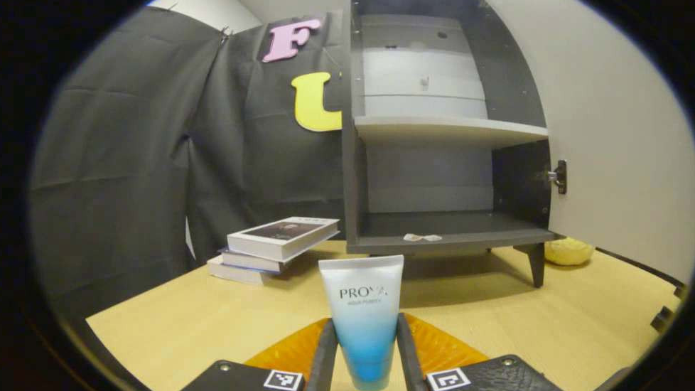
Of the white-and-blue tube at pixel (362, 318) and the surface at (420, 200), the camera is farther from the surface at (420, 200).
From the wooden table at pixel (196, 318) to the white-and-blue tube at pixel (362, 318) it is 14.6 inches.
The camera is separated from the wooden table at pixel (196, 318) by 11.2 inches.
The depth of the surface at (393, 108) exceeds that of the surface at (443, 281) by 6.9 inches.
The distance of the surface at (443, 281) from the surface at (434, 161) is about 13.5 inches.
